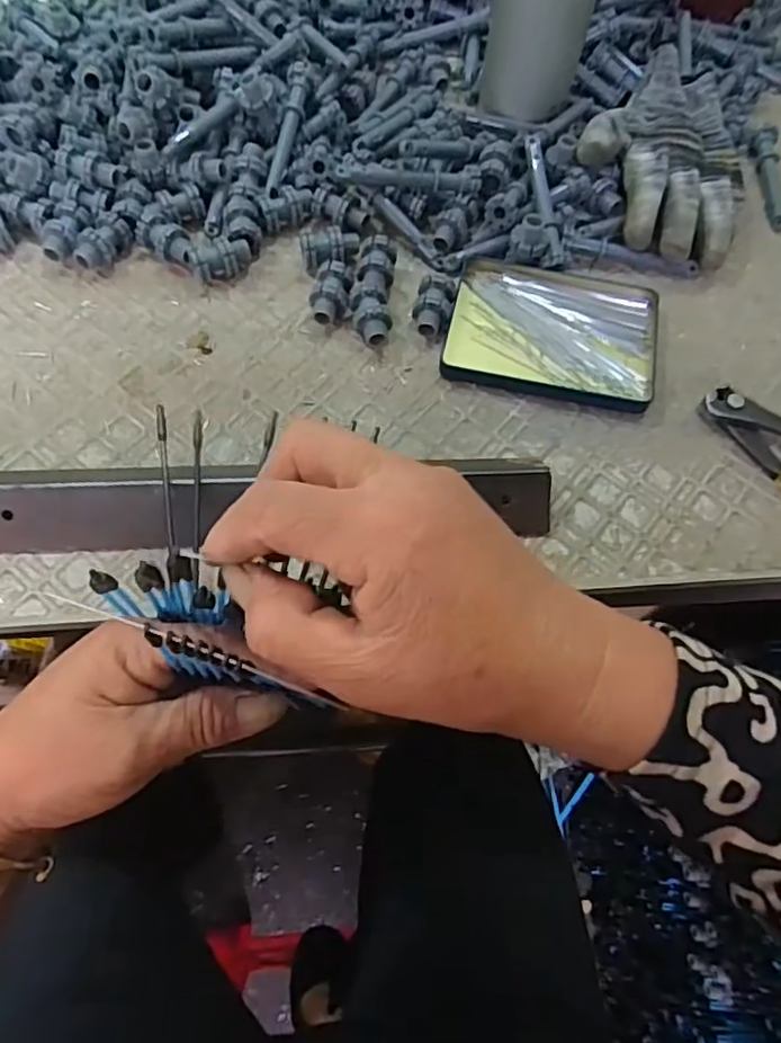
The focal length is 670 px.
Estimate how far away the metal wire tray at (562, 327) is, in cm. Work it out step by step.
Opposite edges: (451, 315), (656, 353)
True size ~ 13.3 cm
Size in pixels = sqrt((656 - 451)**2 + (353 - 315)**2) = 208 px
Distance from the camera = focal length * true size / size in pixels = 670 * 13.3 / 208 = 42.8 cm
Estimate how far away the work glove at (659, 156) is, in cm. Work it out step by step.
Opposite edges: (669, 44), (669, 260)
True size ~ 15.4 cm
Size in pixels = 260 - 44 = 216 px
Distance from the camera = focal length * true size / size in pixels = 670 * 15.4 / 216 = 47.8 cm
